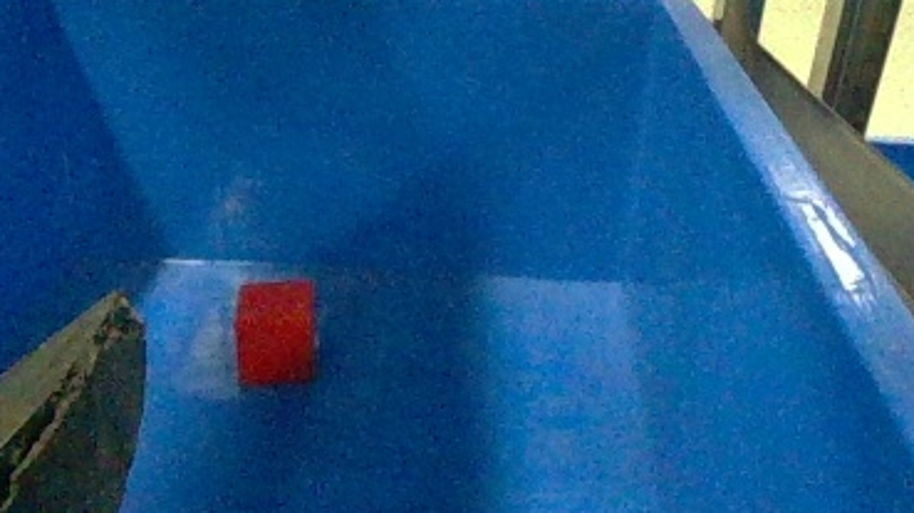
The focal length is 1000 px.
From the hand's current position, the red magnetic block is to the left.
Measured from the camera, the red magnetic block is 46.5 centimeters away.
